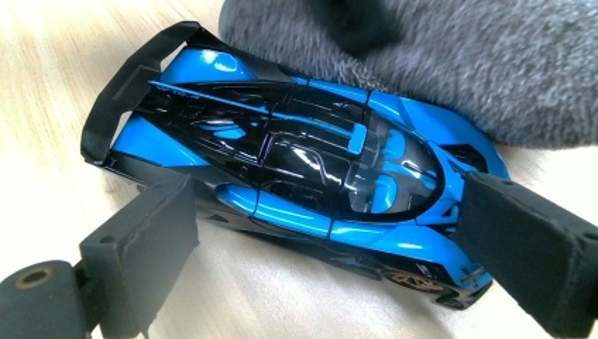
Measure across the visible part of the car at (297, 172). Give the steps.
Physical size ≈ 6.2 cm
Endpoints: (274, 241), (330, 82)
Size in the image = √((330 − 274)² + (241 − 82)²) = 169 px
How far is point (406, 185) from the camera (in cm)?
9.7
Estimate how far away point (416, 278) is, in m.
0.09
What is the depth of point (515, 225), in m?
0.07
